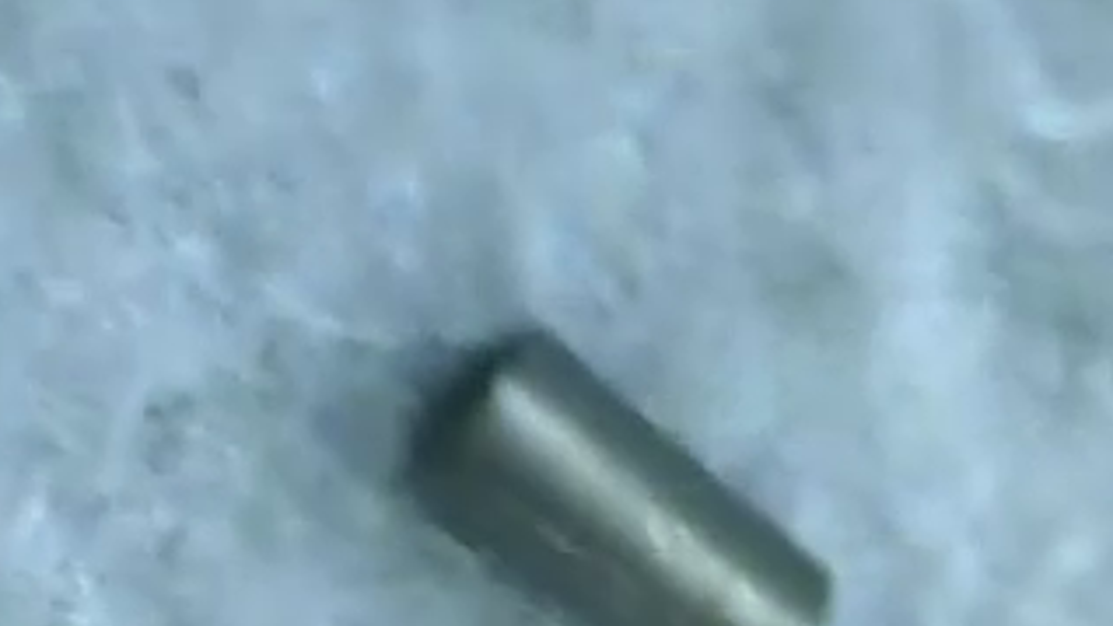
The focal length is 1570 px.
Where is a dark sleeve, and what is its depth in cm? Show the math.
Pixel: (621, 529)
Edge pixels: (550, 603), (684, 446)
Size in pixels = sqrt((684 - 550)**2 + (603 - 446)**2) = 206 px
True size ~ 1.7 cm
Distance = focal length * true size / size in pixels = 1570 * 1.7 / 206 = 13.0 cm
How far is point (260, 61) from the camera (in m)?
0.13
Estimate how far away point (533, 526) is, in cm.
12.7
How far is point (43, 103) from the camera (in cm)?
13.0
